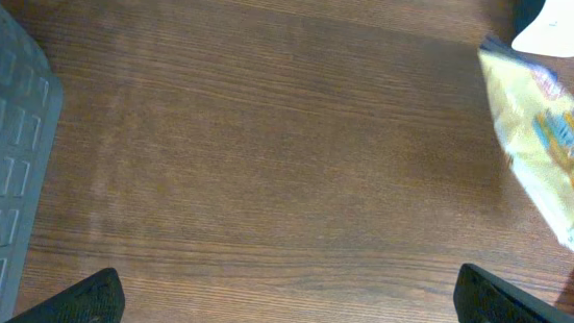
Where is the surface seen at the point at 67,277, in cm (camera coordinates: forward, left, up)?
(29.8, 19.4, -10.3)

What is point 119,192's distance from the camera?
31.4cm

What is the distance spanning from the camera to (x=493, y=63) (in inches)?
10.60

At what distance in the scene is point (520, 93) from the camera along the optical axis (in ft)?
0.847

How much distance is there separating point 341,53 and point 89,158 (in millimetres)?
269

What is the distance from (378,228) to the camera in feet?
1.084

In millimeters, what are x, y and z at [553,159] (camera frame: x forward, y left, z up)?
(244, -196, 1)

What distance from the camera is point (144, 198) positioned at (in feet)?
1.033

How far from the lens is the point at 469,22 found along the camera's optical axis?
37.6cm

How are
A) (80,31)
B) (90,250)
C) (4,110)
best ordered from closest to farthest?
(4,110), (90,250), (80,31)

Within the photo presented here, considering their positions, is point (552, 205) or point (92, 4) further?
point (92, 4)

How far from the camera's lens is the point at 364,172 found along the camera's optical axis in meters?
0.338

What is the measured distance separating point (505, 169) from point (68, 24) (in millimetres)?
469

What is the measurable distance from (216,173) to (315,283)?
0.460ft

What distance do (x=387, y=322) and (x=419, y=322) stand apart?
0.032 meters

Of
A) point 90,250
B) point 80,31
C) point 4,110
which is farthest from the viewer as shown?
point 80,31

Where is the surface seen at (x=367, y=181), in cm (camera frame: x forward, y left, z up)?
(33.7, -8.0, -2.0)

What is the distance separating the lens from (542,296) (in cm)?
33.5

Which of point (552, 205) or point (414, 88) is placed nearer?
point (552, 205)

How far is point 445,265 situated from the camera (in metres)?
0.331

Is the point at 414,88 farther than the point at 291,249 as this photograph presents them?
Yes

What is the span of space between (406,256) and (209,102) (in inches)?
9.67

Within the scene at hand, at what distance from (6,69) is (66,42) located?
123 millimetres
